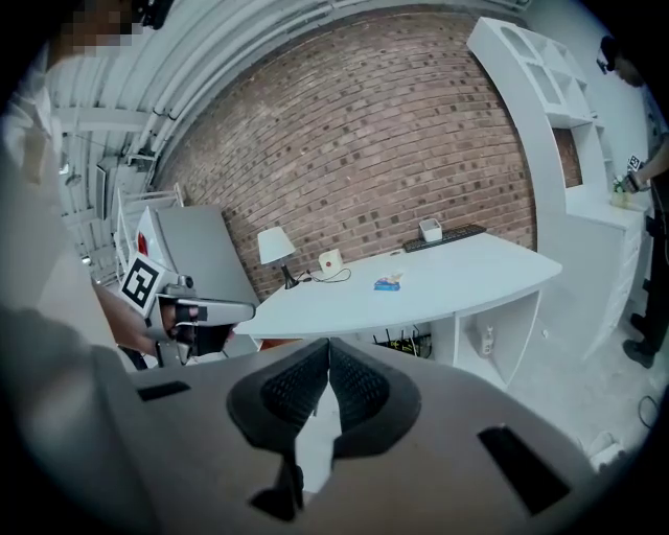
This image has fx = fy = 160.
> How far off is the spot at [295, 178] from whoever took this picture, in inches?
36.0 in.
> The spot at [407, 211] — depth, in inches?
Looks like 32.4 in.
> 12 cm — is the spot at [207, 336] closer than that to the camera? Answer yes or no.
No
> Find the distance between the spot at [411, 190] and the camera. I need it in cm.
The spot at [411, 190] sits about 78.0 cm away.
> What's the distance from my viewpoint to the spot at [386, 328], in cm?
That's 38.8 cm.
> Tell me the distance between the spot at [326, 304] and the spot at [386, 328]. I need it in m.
About 0.251 m.
